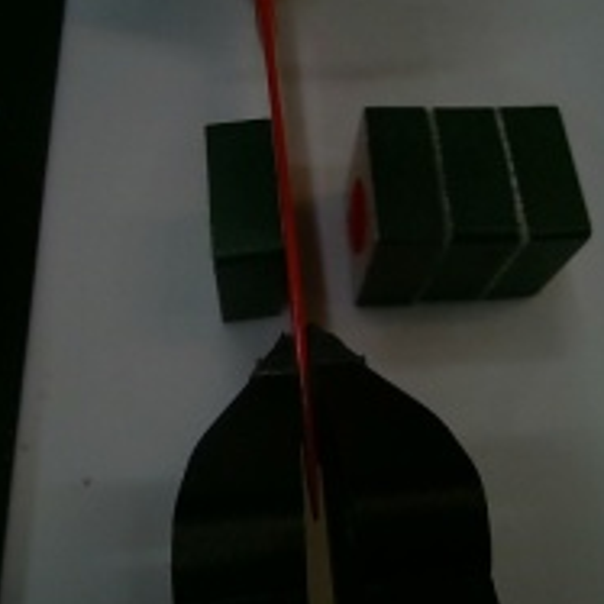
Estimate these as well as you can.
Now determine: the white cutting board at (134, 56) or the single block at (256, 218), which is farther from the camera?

The white cutting board.

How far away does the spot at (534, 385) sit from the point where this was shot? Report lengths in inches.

6.9 in.

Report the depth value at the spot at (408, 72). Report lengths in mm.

212 mm.

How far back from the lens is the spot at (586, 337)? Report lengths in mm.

182 mm.

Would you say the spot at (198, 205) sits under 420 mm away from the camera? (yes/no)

Yes.

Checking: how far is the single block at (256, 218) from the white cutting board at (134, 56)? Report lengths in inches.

4.2 in.

